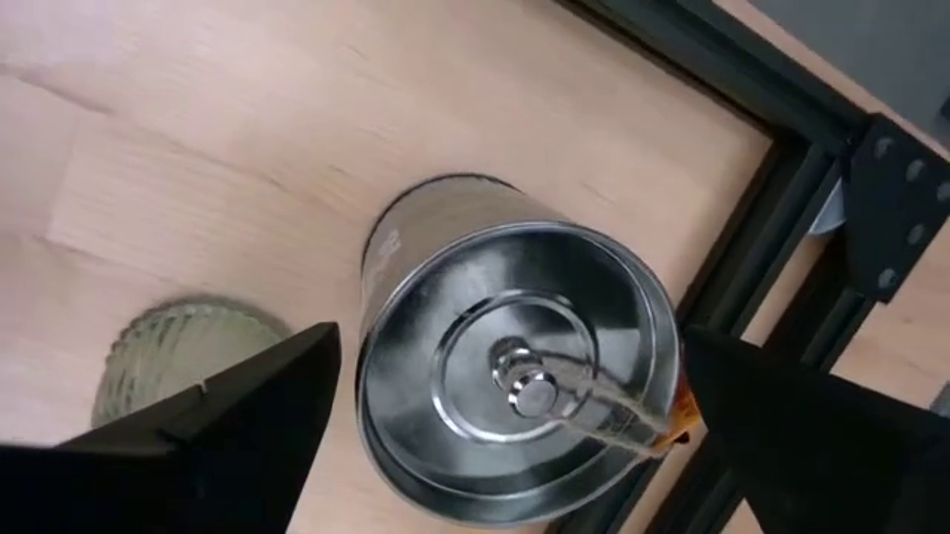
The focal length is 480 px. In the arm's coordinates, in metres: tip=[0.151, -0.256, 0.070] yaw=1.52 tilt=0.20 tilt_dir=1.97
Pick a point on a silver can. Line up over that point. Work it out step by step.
Silver can: at (520, 310)
Where the gripper would land: (503, 323)
Error right in the image ≈ 0.005 m
Error up in the image ≈ 0.003 m
Image right, in the arm's axes = (cos(yaw), sin(yaw)) = (cos(1.52), sin(1.52)) = (0.051, 0.999)
Image up, in the arm's axes = (-sin(yaw), cos(yaw)) = (-0.999, 0.051)
Move = error right × image right + error up × image up = 0.005 × (0.051, 0.999) + 0.003 × (-0.999, 0.051) = (-0.003, 0.005) m
Goal = tip + move = (0.151, -0.256) + (-0.003, 0.005) = (0.148, -0.251) m
Distance to move = √((-0.003)² + 0.005²) = 0.006 m
Lined up before moving (within 0.02 m)? 0.006 < 0.02, so yes
